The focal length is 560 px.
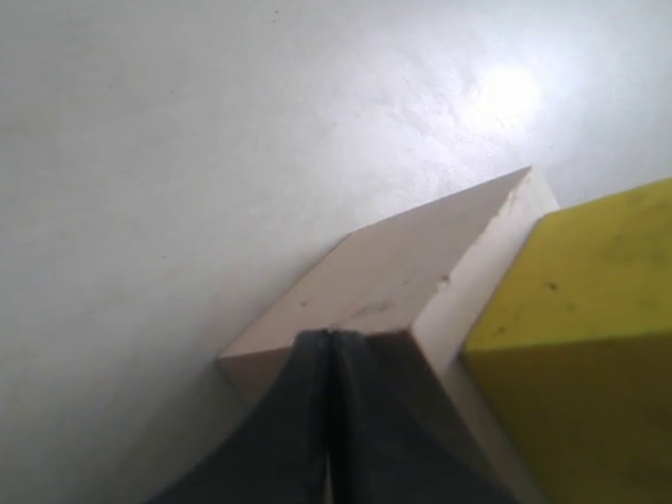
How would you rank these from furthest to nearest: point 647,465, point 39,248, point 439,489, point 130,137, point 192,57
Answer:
1. point 192,57
2. point 130,137
3. point 39,248
4. point 647,465
5. point 439,489

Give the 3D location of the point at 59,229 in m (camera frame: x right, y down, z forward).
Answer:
(-0.075, -0.006, 0.153)

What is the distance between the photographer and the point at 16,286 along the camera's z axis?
14.3cm

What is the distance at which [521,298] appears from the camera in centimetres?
12.6

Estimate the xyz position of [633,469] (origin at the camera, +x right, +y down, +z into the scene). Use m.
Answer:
(0.057, 0.041, 0.111)

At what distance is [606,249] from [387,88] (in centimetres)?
16.0

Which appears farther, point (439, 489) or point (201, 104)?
point (201, 104)

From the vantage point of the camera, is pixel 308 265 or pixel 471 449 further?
pixel 308 265

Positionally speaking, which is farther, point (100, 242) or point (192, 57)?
point (192, 57)

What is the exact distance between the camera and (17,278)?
144 millimetres

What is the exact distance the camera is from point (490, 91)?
1.046 ft

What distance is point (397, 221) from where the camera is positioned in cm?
19.7

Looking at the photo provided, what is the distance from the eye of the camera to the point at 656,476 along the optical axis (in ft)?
0.357

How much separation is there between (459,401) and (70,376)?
0.098 metres

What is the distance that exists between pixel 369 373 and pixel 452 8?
27.4cm

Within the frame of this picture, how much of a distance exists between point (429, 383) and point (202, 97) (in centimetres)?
12.7

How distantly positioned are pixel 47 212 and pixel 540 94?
1.010 feet

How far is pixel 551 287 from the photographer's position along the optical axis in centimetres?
12.2

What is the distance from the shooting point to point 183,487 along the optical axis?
6.5 cm

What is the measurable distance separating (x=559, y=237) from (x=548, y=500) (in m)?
0.060

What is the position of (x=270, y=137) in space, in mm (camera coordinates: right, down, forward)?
(-24, -43, 208)

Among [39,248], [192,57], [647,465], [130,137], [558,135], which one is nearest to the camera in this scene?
[647,465]

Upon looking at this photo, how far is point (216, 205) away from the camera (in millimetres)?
186
